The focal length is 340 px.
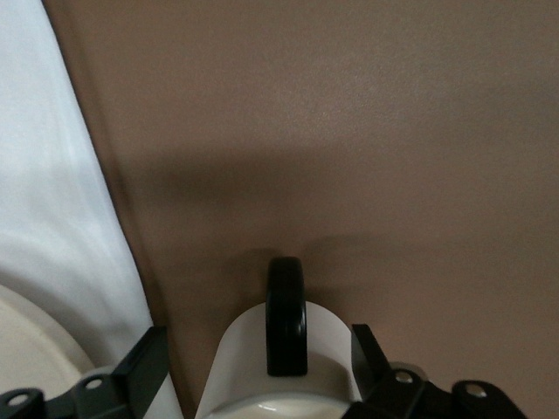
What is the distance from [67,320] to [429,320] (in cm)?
22.1

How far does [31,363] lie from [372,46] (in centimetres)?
27.2

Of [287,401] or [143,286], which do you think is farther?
[143,286]

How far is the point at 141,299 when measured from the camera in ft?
0.665

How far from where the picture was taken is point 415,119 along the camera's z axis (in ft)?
0.597

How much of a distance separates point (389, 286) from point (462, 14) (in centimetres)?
15.2

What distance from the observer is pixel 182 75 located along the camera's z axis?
17.9 cm

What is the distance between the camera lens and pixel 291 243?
0.644 ft

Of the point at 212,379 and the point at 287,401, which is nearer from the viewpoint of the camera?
the point at 287,401

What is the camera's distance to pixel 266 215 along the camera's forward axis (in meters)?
0.193

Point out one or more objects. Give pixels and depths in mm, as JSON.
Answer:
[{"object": "mug", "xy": [250, 375], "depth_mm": 139}]

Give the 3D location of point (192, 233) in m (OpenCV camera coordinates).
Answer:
(-0.052, 0.013, 0.196)

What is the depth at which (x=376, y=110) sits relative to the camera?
7.13 inches

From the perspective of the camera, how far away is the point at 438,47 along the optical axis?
175mm

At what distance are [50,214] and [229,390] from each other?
144mm

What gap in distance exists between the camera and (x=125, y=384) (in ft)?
0.372

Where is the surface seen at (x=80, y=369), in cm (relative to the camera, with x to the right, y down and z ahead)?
(-12.0, 9.5, 20.0)

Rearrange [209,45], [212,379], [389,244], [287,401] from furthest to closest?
[389,244], [209,45], [212,379], [287,401]
